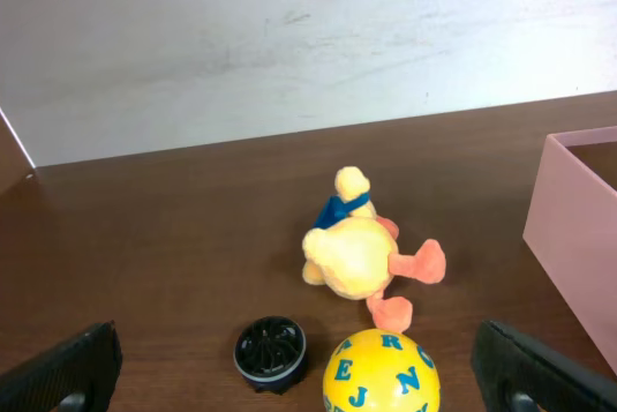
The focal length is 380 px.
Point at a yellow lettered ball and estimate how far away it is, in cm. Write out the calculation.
Pixel: (381, 376)
Edge pixels: (325, 372), (436, 372)
Size in pixels = 436 - 325 = 111 px
Real size ≈ 6.4 cm
Distance = focal length * real size / size in pixels = 380 * 6.4 / 111 = 21.9 cm
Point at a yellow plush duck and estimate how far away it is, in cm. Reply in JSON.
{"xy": [355, 261], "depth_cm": 28.5}
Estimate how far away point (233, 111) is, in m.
0.611
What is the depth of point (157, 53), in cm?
56.6
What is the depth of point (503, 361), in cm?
8.2
